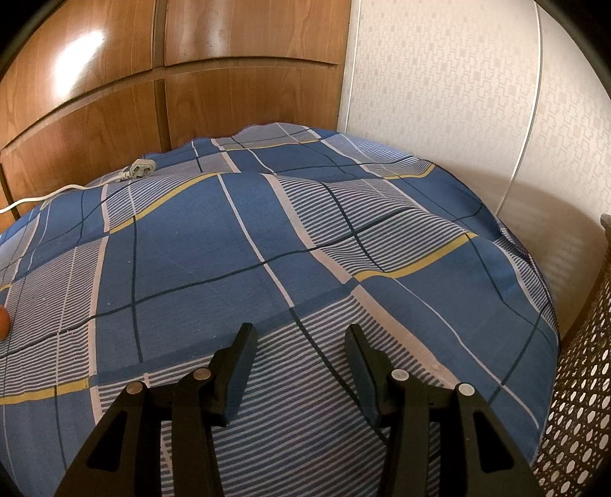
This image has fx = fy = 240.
**Depth of the surface at x=420, y=311 from the viewer (m)?**
It's about 0.128 m away.

**Depth of the surface at x=273, y=79 from the viewer (m)?**
It's about 0.362 m away.

**Depth of the surface at x=476, y=283 from the viewer (m)?**
It's about 0.156 m away.

**Depth of the surface at x=126, y=156 from the viewer (m)?**
It's about 0.309 m away.

